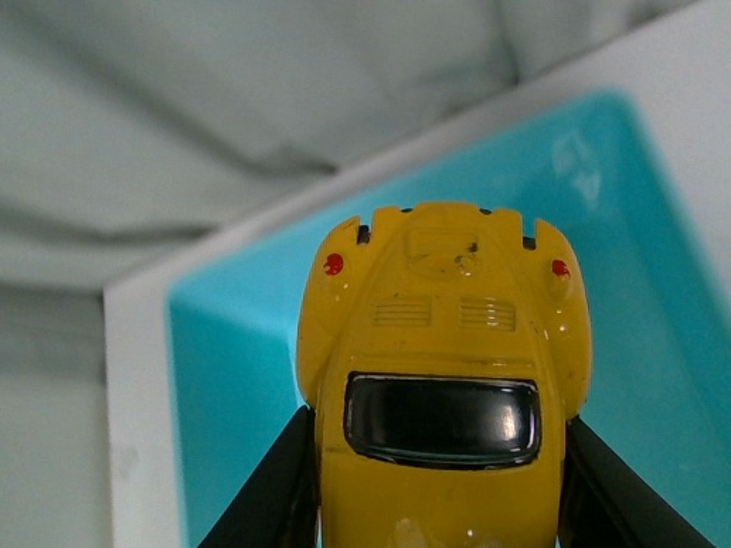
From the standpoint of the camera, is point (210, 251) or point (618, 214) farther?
point (210, 251)

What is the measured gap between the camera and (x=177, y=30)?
9.69 inches

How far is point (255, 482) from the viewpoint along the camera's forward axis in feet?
0.240

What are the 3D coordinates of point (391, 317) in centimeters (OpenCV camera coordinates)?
(0.4, 0.6, 7.8)

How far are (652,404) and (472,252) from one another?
246mm

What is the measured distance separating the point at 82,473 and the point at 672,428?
0.417 m

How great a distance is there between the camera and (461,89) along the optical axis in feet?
1.152

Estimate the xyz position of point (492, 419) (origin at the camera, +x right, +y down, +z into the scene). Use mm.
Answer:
(16, 19, 73)

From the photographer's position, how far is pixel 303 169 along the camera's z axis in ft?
1.278

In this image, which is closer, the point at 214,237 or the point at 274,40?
the point at 274,40

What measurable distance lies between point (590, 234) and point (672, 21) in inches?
5.44

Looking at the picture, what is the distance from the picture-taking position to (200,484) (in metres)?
0.289

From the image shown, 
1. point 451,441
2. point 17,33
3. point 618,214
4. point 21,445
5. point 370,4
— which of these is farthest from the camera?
point 21,445

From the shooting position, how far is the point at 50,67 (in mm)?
247

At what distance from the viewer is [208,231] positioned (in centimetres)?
44.1

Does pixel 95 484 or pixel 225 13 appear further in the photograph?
pixel 95 484

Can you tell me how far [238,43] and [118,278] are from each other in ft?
0.932

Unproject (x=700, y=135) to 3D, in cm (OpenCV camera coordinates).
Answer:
(18.3, -7.6, 30.8)

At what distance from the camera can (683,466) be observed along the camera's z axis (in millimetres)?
265

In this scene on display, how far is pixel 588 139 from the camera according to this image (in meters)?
0.254

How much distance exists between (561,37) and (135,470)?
41.5 cm

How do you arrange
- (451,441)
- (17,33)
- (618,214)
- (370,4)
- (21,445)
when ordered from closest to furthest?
1. (451,441)
2. (17,33)
3. (370,4)
4. (618,214)
5. (21,445)

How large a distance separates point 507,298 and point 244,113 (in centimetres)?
26.8
